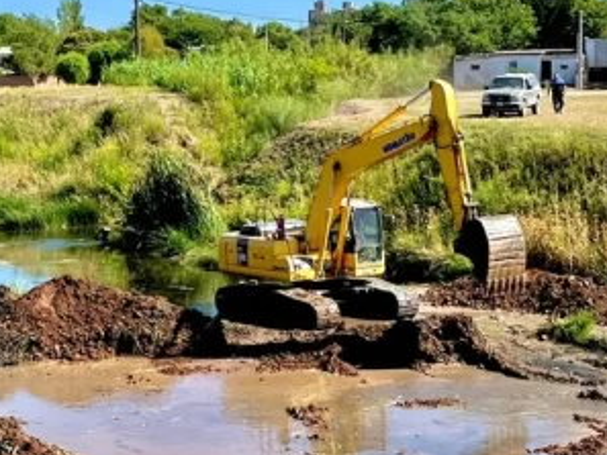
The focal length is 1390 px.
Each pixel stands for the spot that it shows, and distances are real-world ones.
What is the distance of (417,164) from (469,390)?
1555 centimetres

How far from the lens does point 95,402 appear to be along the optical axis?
17846mm

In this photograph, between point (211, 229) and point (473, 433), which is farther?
point (211, 229)

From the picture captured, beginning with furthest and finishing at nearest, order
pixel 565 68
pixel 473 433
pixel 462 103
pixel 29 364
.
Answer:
pixel 565 68 → pixel 462 103 → pixel 29 364 → pixel 473 433

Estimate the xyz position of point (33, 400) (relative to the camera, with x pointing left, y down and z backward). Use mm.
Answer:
(3475, 2241, -18086)

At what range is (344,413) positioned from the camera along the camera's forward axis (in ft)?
55.8

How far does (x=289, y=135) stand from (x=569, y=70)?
33.4m

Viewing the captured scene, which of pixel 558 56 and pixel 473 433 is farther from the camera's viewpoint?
pixel 558 56

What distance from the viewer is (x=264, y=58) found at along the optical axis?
57.2 meters

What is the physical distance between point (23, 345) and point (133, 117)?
89.8 ft

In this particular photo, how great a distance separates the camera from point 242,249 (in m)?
21.7

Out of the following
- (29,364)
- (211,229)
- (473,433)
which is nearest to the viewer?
(473,433)

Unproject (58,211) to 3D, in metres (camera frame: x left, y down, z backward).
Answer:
(6.78, -0.45, -38.78)

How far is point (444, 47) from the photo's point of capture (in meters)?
73.5

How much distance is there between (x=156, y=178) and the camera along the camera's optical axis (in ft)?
112

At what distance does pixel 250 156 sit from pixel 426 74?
21.3m

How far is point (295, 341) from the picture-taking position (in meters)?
20.1

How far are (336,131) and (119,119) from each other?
1017 cm

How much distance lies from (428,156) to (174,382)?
617 inches

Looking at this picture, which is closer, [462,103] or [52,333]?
[52,333]

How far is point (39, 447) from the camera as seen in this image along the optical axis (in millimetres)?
13942

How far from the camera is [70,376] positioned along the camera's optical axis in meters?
19.5

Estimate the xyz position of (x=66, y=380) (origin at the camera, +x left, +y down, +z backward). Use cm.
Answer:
(325, 210, -1922)
